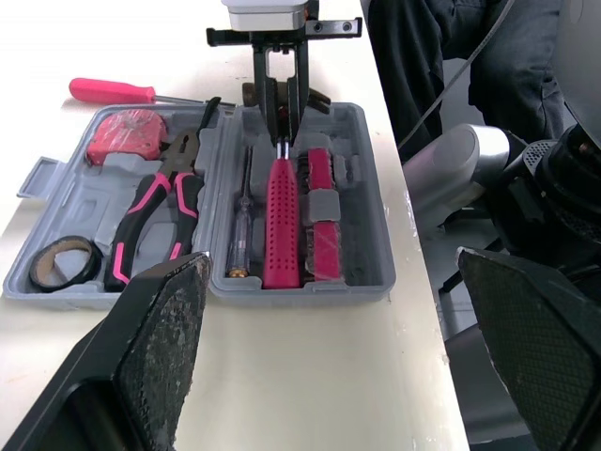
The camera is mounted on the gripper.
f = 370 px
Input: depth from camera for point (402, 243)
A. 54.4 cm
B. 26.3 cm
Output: B
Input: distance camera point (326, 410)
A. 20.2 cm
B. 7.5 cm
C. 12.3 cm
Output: A
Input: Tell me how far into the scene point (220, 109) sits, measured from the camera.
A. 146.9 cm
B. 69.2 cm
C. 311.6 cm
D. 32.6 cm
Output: D
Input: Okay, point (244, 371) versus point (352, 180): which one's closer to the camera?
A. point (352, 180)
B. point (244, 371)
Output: B
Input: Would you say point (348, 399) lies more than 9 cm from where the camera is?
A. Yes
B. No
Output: A
